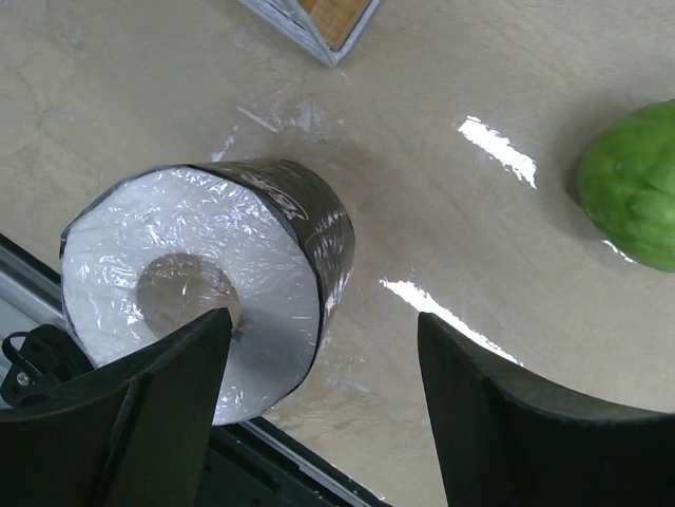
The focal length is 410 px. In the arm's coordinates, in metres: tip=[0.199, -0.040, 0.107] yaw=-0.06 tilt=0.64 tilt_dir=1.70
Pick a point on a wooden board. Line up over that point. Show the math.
Wooden board: at (333, 16)
Spot straight below the gripper: (321, 324)
Gap right in the image: about -0.009 m (measured in the arm's xy plane; from this camera angle, the point appears right of the landing spot)
Gap up in the image: about 0.129 m
Image right, in the arm's axes = (cos(yaw), sin(yaw)) = (cos(-0.06), sin(-0.06)) = (0.998, -0.060)
Image up, in the arm's axes = (-sin(yaw), cos(yaw)) = (0.060, 0.998)
Move = gap right * image right + gap up * image up = -0.009 * (0.998, -0.060) + 0.129 * (0.060, 0.998) = (-0.001, 0.129) m
New position = tip + move = (0.199, -0.040) + (-0.001, 0.129) = (0.198, 0.089) m
Distance to move = sqrt((-0.001)^2 + 0.129^2) = 0.129 m
Lined up before moving (within 0.02 m)? 0.129 >= 0.02, so no
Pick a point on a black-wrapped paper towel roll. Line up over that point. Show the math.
Black-wrapped paper towel roll: at (251, 237)
Spot straight below the gripper: (321, 324)
Gap right in the image: about -0.022 m
Gap up in the image: about 0.033 m
Image right, in the arm's axes = (cos(yaw), sin(yaw)) = (cos(-0.06), sin(-0.06)) = (0.998, -0.060)
Image up, in the arm's axes = (-sin(yaw), cos(yaw)) = (0.060, 0.998)
Move = gap right * image right + gap up * image up = -0.022 * (0.998, -0.060) + 0.033 * (0.060, 0.998) = (-0.020, 0.034) m
New position = tip + move = (0.199, -0.040) + (-0.020, 0.034) = (0.179, -0.006) m
Distance to move = sqrt((-0.020)^2 + 0.034^2) = 0.039 m
Lined up before moving (within 0.02 m)? 0.039 >= 0.02, so no
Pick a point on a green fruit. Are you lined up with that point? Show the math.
Green fruit: at (627, 169)
Spot straight below the gripper: (321, 324)
Gap right in the image: about 0.116 m
Gap up in the image: about 0.057 m
Image right, in the arm's axes = (cos(yaw), sin(yaw)) = (cos(-0.06), sin(-0.06)) = (0.998, -0.060)
Image up, in the arm's axes = (-sin(yaw), cos(yaw)) = (0.060, 0.998)
Move = gap right * image right + gap up * image up = 0.116 * (0.998, -0.060) + 0.057 * (0.060, 0.998) = (0.119, 0.050) m
New position = tip + move = (0.199, -0.040) + (0.119, 0.050) = (0.318, 0.010) m
Distance to move = sqrt(0.119^2 + 0.050^2) = 0.129 m
Lined up (within 0.02 m)? 0.129 >= 0.02, so no
